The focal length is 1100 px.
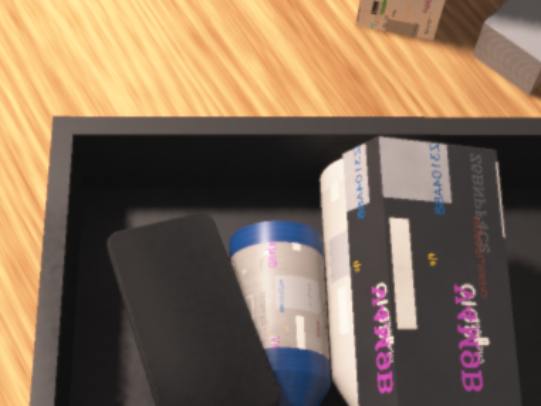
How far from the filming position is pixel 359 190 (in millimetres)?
646

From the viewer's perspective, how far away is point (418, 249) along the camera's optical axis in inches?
24.71

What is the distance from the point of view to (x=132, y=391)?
710 millimetres

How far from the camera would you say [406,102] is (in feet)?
2.717

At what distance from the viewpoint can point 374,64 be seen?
2.766 ft

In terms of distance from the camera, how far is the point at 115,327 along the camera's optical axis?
72.9 cm

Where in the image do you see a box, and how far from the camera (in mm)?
[430, 294], 625 mm

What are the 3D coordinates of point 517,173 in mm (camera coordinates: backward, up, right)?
(-778, 21, 174)

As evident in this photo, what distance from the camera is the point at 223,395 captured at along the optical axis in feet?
2.088

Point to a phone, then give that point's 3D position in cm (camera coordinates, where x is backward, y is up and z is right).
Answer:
[192,325], at (-66.3, -7.3, -4.7)

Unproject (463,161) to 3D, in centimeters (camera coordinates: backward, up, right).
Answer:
(-65.8, 2.5, 11.5)

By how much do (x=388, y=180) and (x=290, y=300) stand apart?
0.104m

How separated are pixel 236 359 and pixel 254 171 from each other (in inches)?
6.31

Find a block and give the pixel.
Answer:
[533,31]

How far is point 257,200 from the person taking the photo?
0.779m
